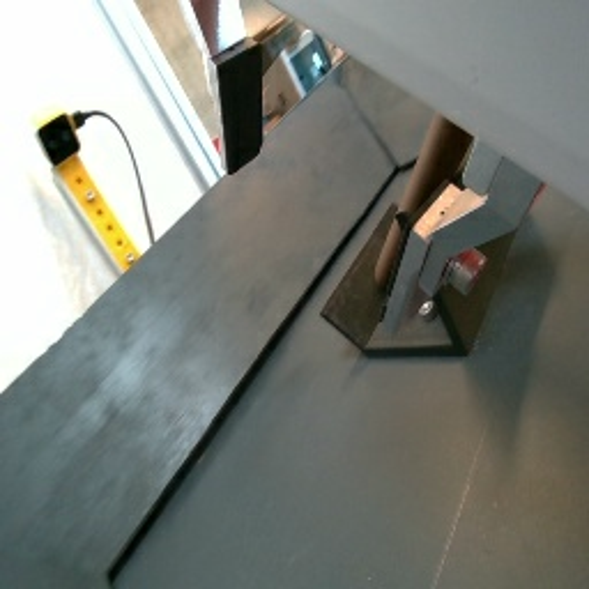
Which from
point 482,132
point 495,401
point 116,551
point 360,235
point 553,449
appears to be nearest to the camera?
point 482,132

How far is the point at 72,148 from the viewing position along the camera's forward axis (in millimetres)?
470

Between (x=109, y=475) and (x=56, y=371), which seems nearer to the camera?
(x=109, y=475)

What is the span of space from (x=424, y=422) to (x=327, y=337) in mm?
147

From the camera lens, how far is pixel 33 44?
0.51m

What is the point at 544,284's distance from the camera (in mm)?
202

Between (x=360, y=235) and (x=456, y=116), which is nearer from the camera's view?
(x=456, y=116)

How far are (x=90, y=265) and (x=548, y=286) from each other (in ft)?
1.79

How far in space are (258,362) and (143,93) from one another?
0.40 metres

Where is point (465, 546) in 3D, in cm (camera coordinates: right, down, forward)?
(7.0, 7.3, 14.0)

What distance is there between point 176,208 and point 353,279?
0.39 m

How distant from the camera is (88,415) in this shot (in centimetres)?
35.9

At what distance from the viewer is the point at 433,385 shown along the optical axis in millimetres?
207

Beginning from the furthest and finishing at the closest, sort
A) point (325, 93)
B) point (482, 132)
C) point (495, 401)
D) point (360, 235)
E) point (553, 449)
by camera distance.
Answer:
point (325, 93), point (360, 235), point (495, 401), point (553, 449), point (482, 132)

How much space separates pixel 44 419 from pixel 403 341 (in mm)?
349

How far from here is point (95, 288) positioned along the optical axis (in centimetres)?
52.8

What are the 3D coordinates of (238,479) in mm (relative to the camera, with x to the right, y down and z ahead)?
(-38, 105, 276)

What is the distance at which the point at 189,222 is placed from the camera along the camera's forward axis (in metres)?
0.49

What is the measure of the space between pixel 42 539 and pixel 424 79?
15.14 inches

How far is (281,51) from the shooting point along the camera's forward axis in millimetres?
2932

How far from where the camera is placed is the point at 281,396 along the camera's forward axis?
1.043 ft

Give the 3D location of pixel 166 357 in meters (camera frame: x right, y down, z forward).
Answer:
(-0.130, 0.049, 0.388)

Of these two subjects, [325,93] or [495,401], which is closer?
[495,401]
